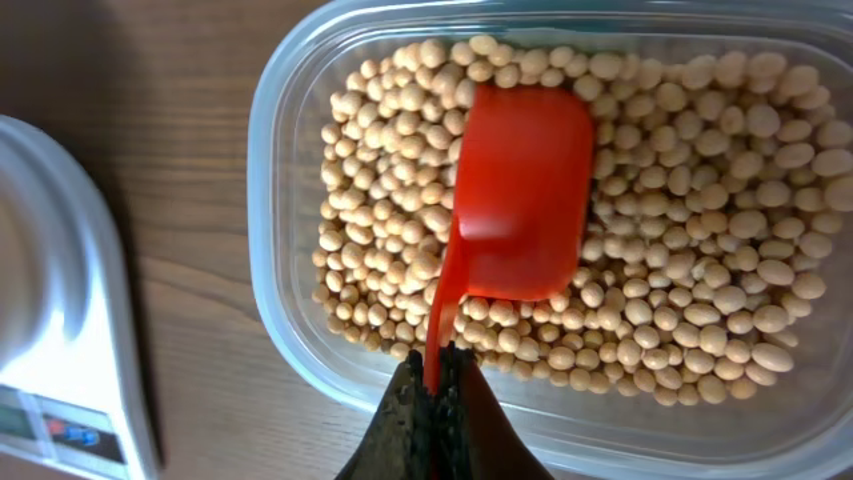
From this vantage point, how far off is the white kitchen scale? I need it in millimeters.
252 mm
